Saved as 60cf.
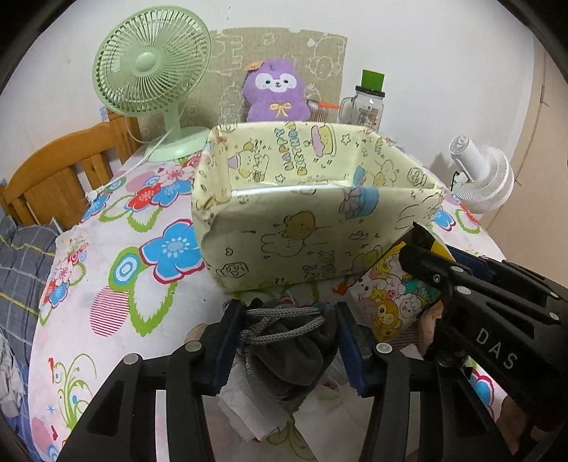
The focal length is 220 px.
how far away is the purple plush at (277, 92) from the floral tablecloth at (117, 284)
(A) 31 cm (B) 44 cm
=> (B) 44 cm
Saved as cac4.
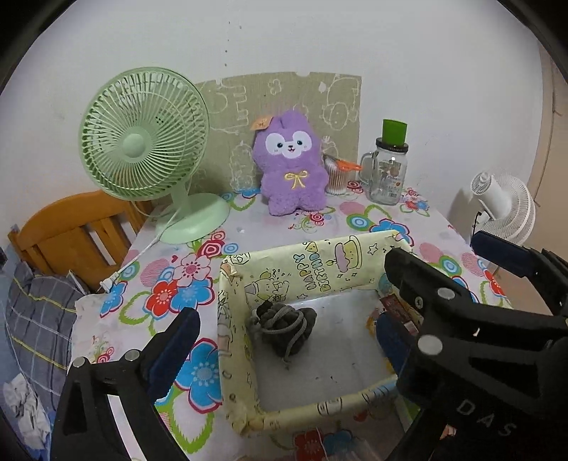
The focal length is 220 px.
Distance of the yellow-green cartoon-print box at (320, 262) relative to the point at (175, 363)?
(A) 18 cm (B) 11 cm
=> (A) 18 cm
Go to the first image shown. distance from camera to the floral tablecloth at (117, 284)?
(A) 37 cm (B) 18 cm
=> (B) 18 cm
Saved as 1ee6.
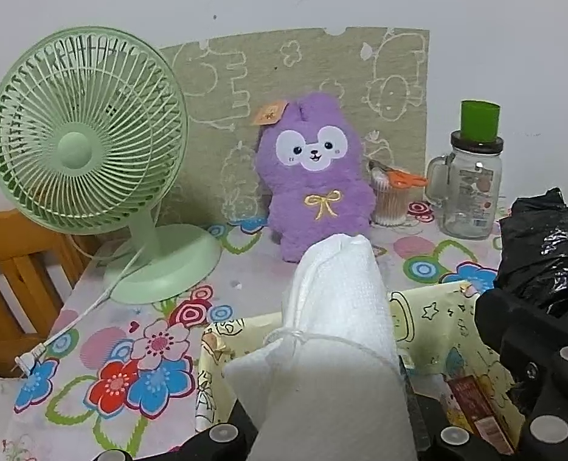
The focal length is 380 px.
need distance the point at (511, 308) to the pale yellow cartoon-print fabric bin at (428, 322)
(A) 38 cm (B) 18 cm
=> (B) 18 cm
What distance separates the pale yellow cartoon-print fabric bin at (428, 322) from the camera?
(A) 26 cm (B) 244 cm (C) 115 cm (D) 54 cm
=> (A) 26 cm
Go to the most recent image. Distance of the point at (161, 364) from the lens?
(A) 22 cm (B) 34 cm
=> (B) 34 cm
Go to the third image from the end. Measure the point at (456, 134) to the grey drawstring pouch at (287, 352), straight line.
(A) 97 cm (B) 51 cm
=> (A) 97 cm
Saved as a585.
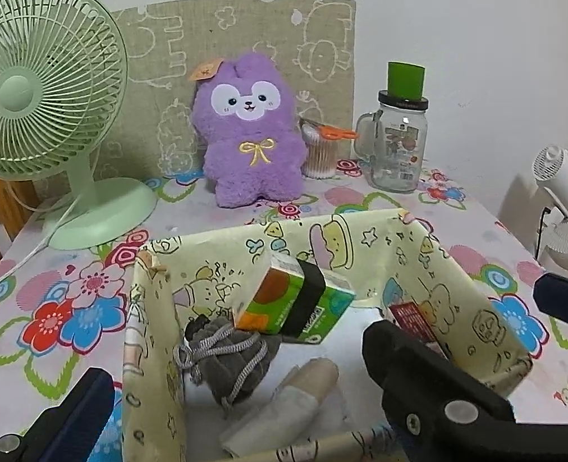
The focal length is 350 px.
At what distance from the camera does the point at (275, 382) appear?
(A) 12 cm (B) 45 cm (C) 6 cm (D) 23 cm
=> (D) 23 cm
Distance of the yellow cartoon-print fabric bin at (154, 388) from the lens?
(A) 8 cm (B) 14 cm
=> (B) 14 cm
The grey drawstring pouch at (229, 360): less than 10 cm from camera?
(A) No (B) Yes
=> (A) No
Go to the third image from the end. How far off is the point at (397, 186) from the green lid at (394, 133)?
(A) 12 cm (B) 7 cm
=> (A) 12 cm
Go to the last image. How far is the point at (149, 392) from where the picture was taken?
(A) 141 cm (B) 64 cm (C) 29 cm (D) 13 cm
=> (D) 13 cm
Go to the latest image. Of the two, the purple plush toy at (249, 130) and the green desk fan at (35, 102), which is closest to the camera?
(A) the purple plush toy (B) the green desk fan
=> (B) the green desk fan
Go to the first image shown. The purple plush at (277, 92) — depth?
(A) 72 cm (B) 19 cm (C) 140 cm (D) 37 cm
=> (D) 37 cm
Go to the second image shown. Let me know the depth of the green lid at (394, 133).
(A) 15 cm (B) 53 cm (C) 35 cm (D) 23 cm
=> (C) 35 cm
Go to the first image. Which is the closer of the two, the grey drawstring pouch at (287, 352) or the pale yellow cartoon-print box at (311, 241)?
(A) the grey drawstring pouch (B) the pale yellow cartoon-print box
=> (A) the grey drawstring pouch
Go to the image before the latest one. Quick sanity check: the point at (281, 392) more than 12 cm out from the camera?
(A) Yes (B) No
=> (B) No
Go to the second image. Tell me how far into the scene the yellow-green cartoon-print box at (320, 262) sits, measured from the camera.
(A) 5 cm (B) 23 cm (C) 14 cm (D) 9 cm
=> (B) 23 cm
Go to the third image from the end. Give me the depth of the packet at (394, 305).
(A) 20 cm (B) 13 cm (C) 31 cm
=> (A) 20 cm
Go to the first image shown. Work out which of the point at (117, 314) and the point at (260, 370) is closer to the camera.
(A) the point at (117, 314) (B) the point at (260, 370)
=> (B) the point at (260, 370)
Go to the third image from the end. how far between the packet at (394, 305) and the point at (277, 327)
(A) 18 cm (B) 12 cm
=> (B) 12 cm
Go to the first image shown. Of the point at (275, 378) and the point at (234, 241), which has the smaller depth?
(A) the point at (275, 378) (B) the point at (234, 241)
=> (A) the point at (275, 378)
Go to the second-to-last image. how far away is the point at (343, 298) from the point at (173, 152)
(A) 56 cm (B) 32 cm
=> (B) 32 cm
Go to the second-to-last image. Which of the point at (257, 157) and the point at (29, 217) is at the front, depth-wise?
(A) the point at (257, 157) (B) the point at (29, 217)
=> (B) the point at (29, 217)
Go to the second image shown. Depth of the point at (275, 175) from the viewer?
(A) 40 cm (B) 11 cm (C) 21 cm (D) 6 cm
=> (A) 40 cm
